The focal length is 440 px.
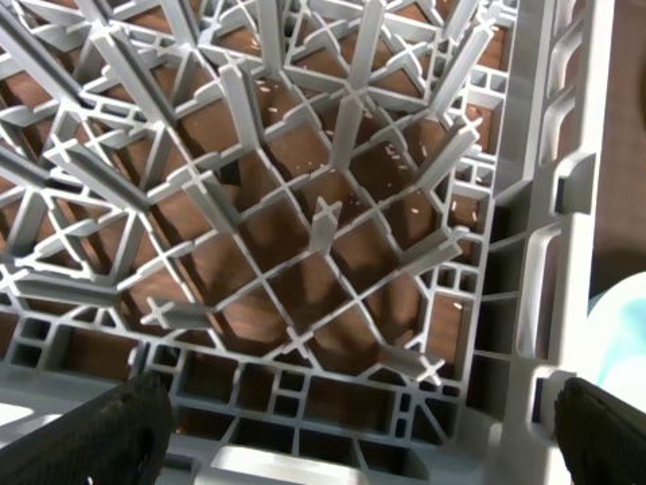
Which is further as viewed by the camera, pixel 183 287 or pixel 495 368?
pixel 183 287

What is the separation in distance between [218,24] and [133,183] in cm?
11.1

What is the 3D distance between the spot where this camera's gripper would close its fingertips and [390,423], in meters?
0.163

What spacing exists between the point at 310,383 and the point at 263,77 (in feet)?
0.618

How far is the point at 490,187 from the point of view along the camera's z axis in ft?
0.876

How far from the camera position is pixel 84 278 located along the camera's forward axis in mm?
245

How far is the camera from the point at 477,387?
0.788 feet

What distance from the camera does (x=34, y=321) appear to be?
243 mm

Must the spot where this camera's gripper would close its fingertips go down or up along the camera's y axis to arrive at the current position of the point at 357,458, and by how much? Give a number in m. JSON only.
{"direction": "down", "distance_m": 0.076}

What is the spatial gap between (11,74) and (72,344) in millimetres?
167

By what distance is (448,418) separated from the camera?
9.53 inches

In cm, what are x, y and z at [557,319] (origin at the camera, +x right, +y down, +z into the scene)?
(9.7, 3.2, 17.1)

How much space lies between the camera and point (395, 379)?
9.62 inches

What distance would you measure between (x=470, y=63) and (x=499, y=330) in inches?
5.63

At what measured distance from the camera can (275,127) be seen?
0.875ft

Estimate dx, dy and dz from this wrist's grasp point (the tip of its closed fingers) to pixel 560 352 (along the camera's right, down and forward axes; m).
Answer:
(0.087, 0.010, 0.072)

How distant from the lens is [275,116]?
0.917 ft

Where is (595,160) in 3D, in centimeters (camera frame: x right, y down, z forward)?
(11.9, -3.6, 17.9)

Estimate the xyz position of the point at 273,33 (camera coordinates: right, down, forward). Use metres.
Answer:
(-0.026, -0.113, 0.238)

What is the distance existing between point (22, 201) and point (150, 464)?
0.214m

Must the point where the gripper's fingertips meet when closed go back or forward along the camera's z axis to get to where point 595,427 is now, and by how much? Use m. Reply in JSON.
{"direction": "back", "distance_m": 0.018}

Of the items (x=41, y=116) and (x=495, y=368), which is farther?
(x=41, y=116)

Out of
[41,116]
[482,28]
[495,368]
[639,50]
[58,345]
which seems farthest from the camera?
[639,50]

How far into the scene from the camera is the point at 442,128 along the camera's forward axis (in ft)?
0.926

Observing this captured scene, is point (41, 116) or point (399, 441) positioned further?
point (41, 116)

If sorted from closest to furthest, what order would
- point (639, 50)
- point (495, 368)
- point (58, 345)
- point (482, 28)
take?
point (482, 28), point (495, 368), point (58, 345), point (639, 50)

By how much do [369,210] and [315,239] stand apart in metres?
0.041
